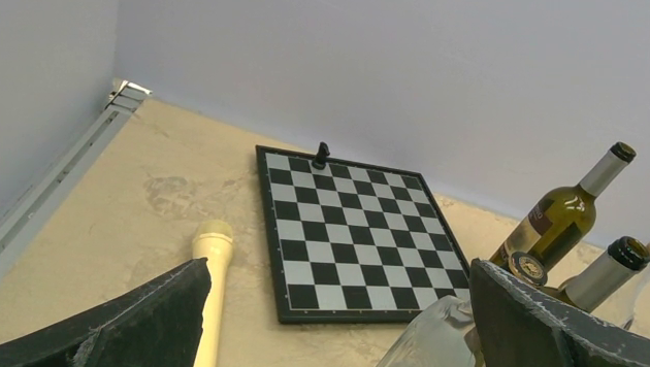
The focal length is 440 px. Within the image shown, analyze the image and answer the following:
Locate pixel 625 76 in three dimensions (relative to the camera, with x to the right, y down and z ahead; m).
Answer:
(0.505, -0.180, 0.703)

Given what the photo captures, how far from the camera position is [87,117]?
697 mm

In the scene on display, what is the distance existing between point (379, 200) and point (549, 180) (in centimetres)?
36.9

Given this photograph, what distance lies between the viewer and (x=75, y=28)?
590 millimetres

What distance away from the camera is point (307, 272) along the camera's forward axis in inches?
21.81

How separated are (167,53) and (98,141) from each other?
18.6cm

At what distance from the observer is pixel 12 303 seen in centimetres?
43.7

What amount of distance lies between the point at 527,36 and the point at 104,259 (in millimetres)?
667

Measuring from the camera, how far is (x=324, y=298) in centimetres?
53.2

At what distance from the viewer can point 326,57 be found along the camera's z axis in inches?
28.32

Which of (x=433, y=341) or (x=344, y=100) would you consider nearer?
(x=433, y=341)

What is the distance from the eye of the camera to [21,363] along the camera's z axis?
70 mm

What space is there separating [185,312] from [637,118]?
2.862 ft

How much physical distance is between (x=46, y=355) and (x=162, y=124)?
0.677 m

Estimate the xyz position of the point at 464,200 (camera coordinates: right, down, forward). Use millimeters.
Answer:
(273, 33, 844)

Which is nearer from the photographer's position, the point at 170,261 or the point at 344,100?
the point at 170,261

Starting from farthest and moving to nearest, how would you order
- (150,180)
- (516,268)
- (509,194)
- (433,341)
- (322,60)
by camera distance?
(509,194) → (322,60) → (150,180) → (433,341) → (516,268)

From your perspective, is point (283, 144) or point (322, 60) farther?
point (283, 144)

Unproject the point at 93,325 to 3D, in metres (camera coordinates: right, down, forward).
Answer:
(-0.046, 0.028, 0.091)

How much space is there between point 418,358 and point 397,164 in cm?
53.2

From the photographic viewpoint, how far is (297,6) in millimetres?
678

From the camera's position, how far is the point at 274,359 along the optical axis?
47.6cm

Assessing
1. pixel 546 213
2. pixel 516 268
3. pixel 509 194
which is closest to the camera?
pixel 516 268
